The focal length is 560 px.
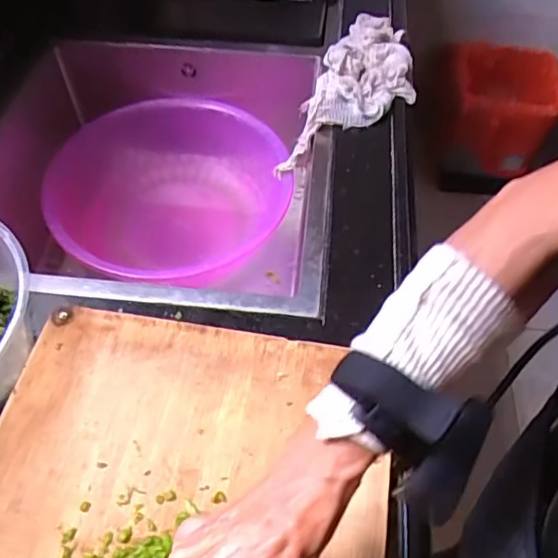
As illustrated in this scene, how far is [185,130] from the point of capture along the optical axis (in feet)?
3.071

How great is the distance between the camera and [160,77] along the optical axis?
90.5 cm

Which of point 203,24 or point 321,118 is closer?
point 321,118

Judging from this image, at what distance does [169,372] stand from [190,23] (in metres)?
0.758

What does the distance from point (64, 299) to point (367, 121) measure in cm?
43.9

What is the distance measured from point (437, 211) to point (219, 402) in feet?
4.717

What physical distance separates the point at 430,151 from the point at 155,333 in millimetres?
1278

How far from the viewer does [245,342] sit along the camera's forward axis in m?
0.518

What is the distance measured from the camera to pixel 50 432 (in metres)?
0.465

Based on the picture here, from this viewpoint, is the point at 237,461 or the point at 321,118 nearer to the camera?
the point at 237,461

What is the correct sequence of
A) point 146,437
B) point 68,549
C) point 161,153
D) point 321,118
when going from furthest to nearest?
point 161,153
point 321,118
point 146,437
point 68,549

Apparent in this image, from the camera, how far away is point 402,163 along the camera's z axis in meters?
0.674

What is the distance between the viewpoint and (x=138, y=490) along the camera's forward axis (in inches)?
17.32

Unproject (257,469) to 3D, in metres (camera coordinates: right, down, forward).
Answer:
(-0.017, 0.154, 0.451)

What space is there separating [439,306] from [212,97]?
2.369ft

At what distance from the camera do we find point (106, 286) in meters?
0.584

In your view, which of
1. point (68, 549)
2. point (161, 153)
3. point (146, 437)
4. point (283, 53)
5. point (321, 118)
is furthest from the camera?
point (161, 153)

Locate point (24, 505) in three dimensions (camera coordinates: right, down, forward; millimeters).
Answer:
(-196, 174, 430)

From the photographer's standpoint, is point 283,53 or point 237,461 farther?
point 283,53

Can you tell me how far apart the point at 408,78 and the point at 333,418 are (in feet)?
2.033

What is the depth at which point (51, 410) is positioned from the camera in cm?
47.5

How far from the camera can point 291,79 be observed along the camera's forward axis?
0.869 meters

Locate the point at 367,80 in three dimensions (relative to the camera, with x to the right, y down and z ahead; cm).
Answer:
(12.1, -27.3, 77.2)
